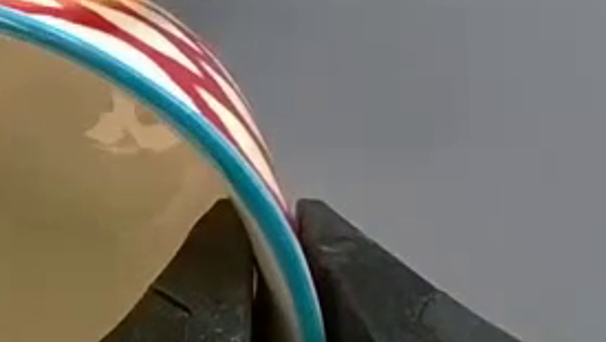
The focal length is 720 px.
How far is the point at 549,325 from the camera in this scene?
0.292 meters

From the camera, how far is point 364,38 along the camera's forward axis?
0.265 m

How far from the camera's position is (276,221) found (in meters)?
0.076

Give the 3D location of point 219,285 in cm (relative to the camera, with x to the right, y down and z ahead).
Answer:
(-0.9, 1.2, 7.7)

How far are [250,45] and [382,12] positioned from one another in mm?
50

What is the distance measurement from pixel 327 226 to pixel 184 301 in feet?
0.096

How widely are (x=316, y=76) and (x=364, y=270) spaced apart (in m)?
0.191

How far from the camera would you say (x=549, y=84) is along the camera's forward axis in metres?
0.269

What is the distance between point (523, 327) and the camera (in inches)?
11.54

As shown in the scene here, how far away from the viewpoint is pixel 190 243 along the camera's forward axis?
0.090m

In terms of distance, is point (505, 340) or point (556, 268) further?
point (556, 268)

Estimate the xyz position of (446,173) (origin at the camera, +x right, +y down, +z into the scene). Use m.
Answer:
(0.053, 0.000, 0.278)

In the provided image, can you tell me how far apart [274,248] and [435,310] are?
1.7 cm

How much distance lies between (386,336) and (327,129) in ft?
0.678

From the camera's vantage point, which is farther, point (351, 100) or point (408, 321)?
point (351, 100)

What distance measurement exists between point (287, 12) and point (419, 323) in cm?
20.5

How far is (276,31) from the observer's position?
26.4 centimetres

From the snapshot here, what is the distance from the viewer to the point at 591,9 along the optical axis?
0.262m

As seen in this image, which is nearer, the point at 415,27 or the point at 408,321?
the point at 408,321

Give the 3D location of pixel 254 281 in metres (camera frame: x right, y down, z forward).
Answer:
(-0.006, 0.012, 0.080)

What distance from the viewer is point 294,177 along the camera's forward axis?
279 millimetres
